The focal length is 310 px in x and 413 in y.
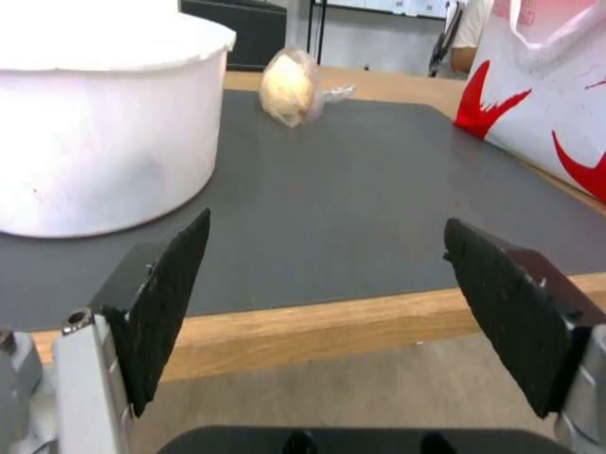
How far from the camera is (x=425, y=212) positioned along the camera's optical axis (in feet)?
0.976

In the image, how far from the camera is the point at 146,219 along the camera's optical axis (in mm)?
224

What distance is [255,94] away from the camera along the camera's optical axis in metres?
0.502

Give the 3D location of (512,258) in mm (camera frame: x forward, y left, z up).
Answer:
(90, -62, -6)

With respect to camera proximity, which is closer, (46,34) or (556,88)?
(46,34)

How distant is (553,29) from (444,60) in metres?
1.970

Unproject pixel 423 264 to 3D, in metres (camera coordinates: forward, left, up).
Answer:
(0.240, -0.096, -0.020)

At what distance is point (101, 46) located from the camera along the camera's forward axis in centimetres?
30.8

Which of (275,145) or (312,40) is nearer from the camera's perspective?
(275,145)

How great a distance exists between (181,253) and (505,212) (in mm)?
330

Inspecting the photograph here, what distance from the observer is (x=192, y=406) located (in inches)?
37.21

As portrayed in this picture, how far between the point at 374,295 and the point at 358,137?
24.1cm

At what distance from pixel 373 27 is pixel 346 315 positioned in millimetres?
3201

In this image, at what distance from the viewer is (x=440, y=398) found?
1053mm

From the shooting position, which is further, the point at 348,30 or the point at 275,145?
the point at 348,30

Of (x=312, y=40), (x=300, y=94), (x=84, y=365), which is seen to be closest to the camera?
(x=84, y=365)

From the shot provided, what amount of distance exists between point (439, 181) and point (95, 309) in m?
0.349

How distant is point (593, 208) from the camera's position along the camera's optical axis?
0.352m

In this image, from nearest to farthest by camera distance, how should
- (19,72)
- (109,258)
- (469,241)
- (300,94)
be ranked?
(469,241)
(19,72)
(109,258)
(300,94)

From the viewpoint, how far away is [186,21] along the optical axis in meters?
0.308

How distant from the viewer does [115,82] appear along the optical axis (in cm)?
16.7

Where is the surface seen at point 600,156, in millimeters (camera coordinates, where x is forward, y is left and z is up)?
(339, -333, 61)

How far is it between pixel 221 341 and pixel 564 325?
15.3 centimetres
